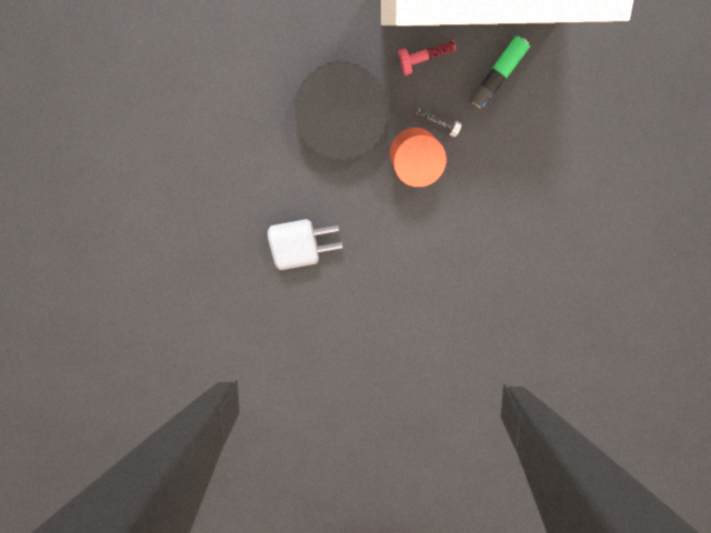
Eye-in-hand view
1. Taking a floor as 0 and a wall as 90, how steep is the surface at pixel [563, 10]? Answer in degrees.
0
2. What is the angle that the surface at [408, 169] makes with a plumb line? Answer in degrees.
90
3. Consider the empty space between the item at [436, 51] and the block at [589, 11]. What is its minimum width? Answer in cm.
0.9
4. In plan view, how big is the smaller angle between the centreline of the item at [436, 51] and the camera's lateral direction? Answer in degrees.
18
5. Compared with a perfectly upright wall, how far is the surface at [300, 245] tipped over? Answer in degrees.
90
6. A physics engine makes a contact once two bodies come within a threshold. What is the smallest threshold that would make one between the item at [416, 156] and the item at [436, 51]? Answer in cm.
3.3
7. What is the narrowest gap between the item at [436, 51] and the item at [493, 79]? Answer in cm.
2.6
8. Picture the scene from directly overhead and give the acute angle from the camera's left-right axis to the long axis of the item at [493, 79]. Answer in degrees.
56
